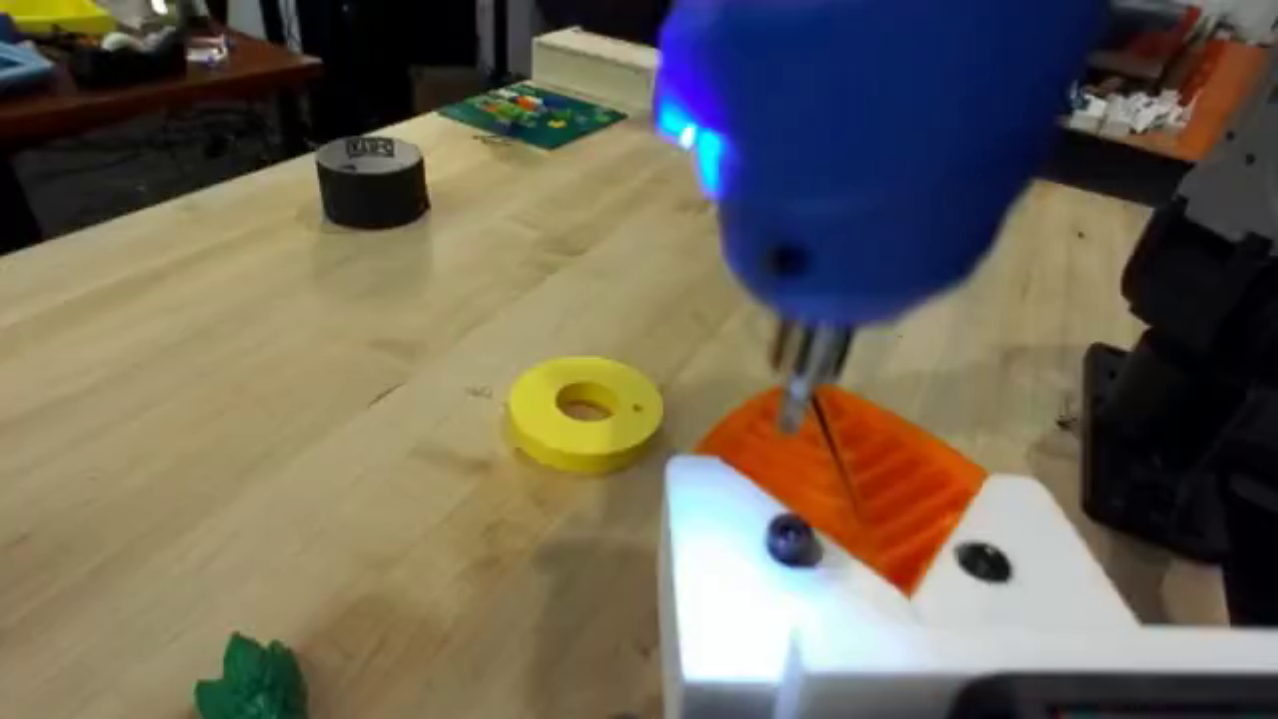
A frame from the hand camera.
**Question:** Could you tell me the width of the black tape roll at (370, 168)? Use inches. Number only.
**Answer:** 3.2

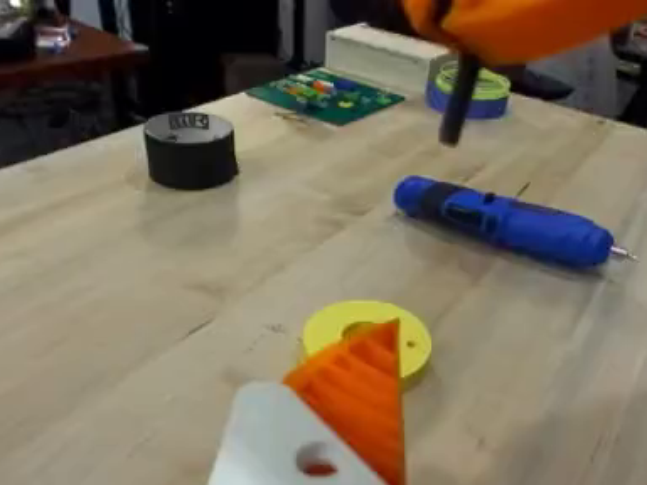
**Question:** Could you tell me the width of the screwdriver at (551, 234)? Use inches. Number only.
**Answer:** 1.7

